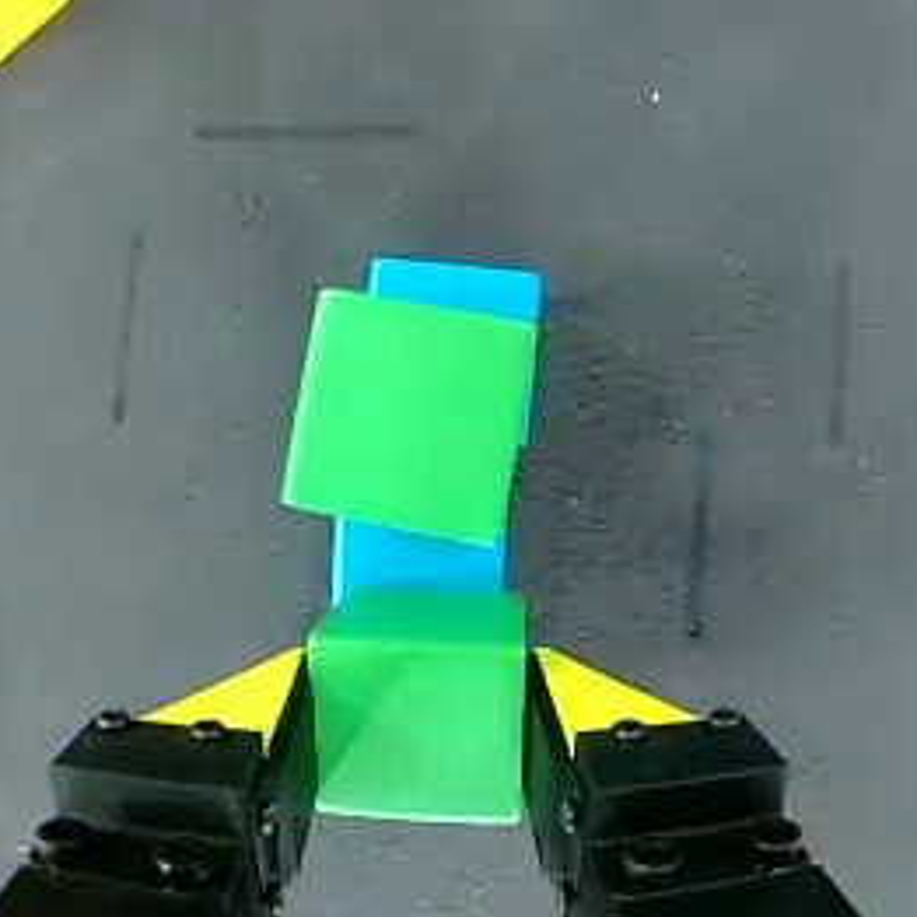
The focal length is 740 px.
**How wide is the green cube near <411, 390> where the fingers would close on it? I need it in centimetres. Tell me briefly.**
Approximately 2.9 cm.

